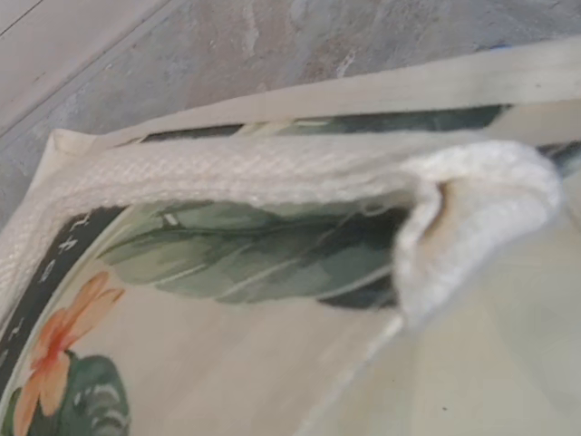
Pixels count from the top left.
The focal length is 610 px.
How far away from the viewer does the spot at (x=121, y=85) sit?

54.5 cm

how far is it the spot at (x=121, y=85) to the spot at (x=337, y=24)

19.2 cm

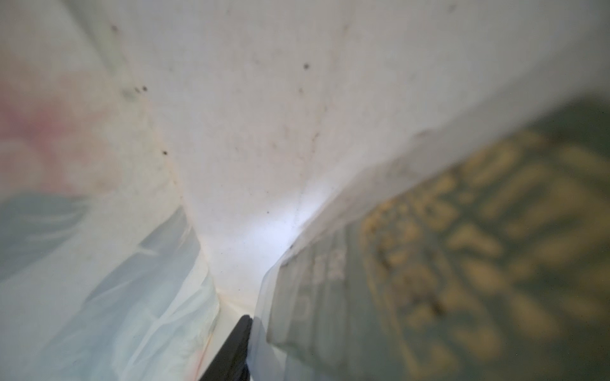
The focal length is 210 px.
How far away from the viewer does the spot at (x=339, y=341) sit?

7.5 cm

how far is it the spot at (x=339, y=341) to the spot at (x=270, y=368)

2.7 cm

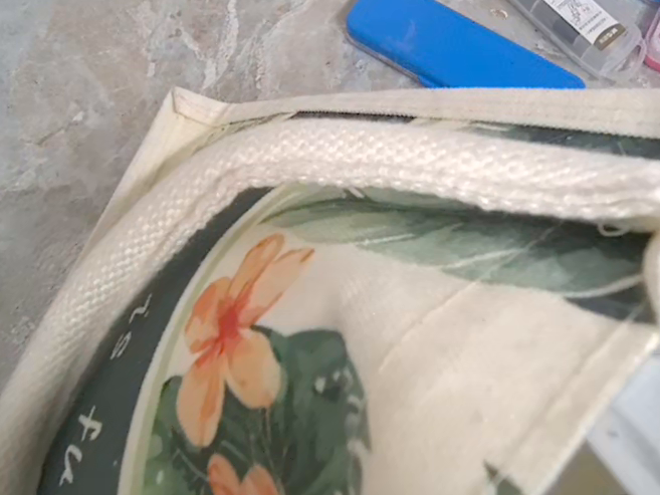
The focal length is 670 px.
How far away from the viewer does the spot at (x=618, y=308) sit?

8.9 cm

how far is it the spot at (x=553, y=75) to the spot at (x=53, y=56)

32.4 cm

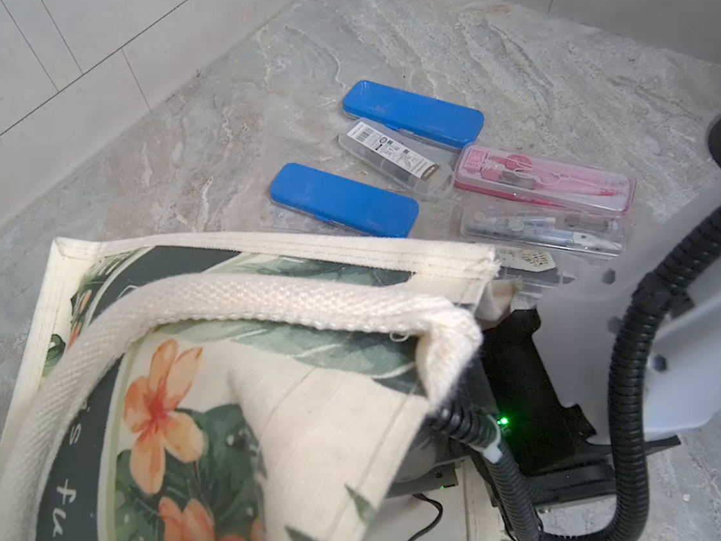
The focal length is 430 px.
How far away from the viewer does the spot at (x=47, y=230) sit?

46.6 cm

how far is it the spot at (x=163, y=47) to the spot at (x=259, y=13)

16.9 cm

